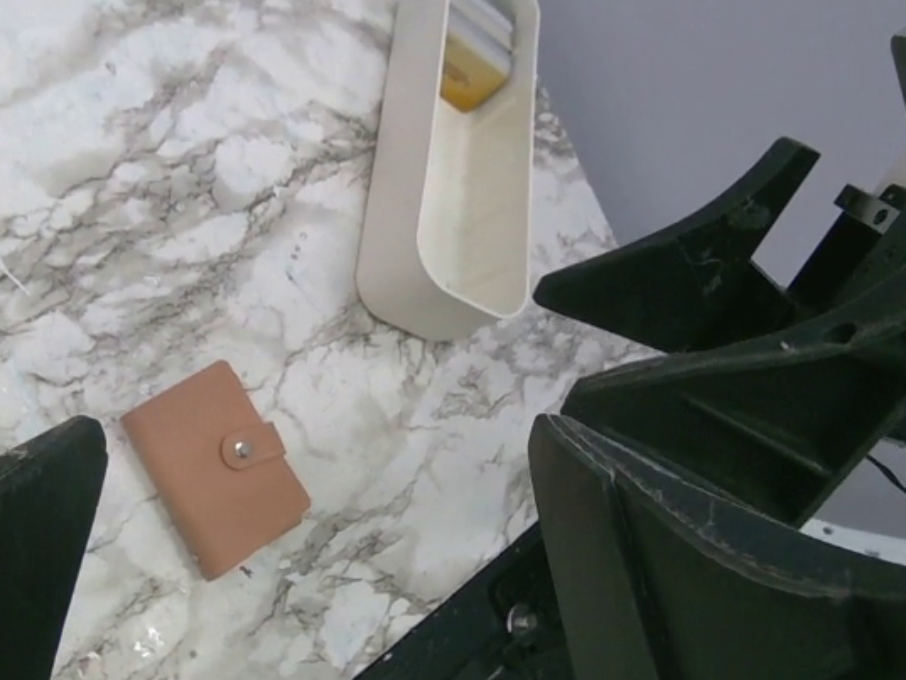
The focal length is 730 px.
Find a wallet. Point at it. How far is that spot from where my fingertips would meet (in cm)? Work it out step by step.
Where the fingertips would meet: at (320, 432), depth ~ 14.9 cm
Wallet: at (208, 444), depth ~ 41.7 cm
Ahead = object depth - fingertip depth = 41.7 - 14.9 = 26.8 cm
Right of the fingertips ~ -7.7 cm
Down from the fingertips ~ 4.1 cm
Total distance = sqrt(ahead**2 + right**2 + down**2) = sqrt(26.8**2 + (-7.7)**2 + 4.1**2) = 28.2 cm
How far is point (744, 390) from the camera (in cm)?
22.0
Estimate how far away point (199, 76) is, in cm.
50.6
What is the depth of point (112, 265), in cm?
43.3
